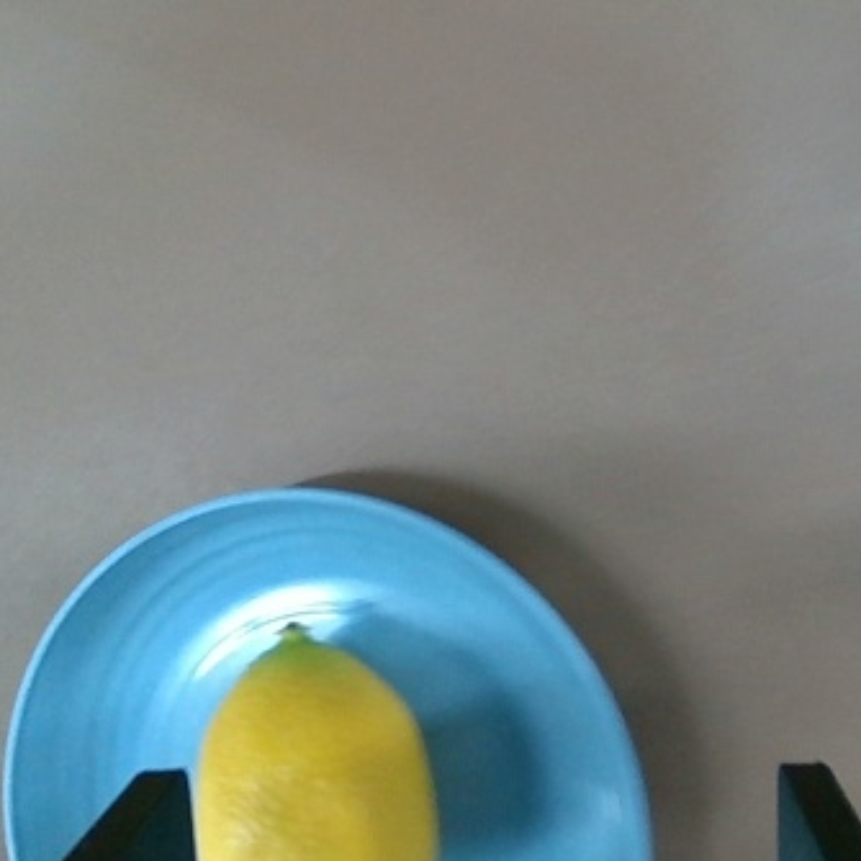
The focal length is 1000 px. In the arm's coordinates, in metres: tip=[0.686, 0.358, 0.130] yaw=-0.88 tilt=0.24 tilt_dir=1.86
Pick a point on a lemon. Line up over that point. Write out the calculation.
Lemon: pixel (317, 813)
Going straight down, the gripper lands at: (606, 616)
Error right in the image ~ -0.064 m
Error up in the image ~ -0.039 m
Image right, in the arm's axes = (cos(yaw), sin(yaw)) = (cos(-0.88), sin(-0.88)) = (0.637, -0.771)
Image up, in the arm's axes = (-sin(yaw), cos(yaw)) = (0.771, 0.637)
Move = error right * image right + error up * image up = -0.064 * (0.637, -0.771) + (-0.039) * (0.771, 0.637) = (-0.071, 0.025) m
New position = tip + move = (0.686, 0.358) + (-0.071, 0.025) = (0.615, 0.383) m
Distance to move = sqrt((-0.071)**2 + 0.025**2) = 0.075 m
Already lined up (within 0.02 m)? 0.075 >= 0.02, so no
